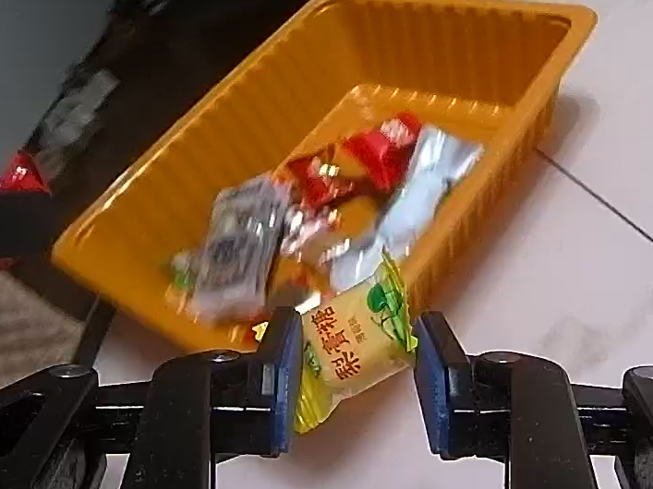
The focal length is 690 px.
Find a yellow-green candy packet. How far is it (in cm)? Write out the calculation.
Pixel: (359, 334)
Endpoints: (318, 306), (371, 387)
Apparent span = sqrt((371 - 318)^2 + (387 - 306)^2) = 97 px
True span ≈ 2.1 cm
Depth = focal length * true span / apparent span = 690 * 2.1 / 97 = 14.9 cm
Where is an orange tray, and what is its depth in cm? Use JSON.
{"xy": [452, 40], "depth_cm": 43.7}
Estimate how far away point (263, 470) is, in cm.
29.6
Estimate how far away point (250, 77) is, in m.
0.446
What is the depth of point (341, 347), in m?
0.141
